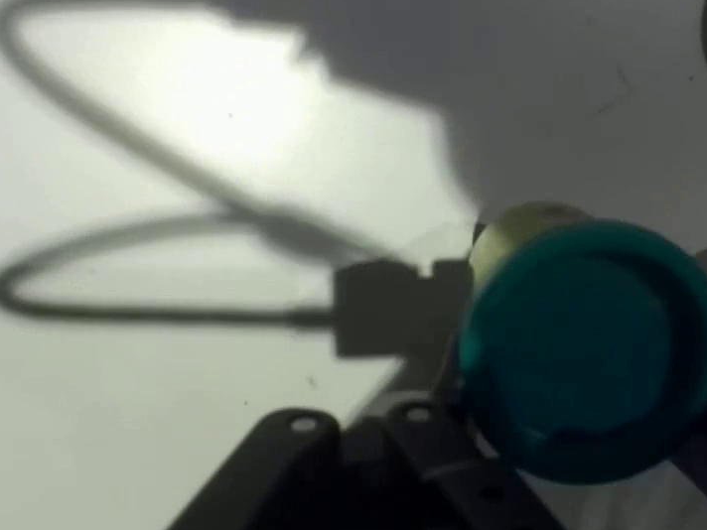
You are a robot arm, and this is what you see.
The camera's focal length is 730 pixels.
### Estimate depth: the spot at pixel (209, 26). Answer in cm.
19.6cm

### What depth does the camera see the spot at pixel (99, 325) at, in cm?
21.8cm

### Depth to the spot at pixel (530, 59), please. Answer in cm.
19.6cm

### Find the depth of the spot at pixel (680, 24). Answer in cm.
19.3cm

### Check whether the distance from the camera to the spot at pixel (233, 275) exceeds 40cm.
no

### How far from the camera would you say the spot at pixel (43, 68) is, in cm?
20.0cm

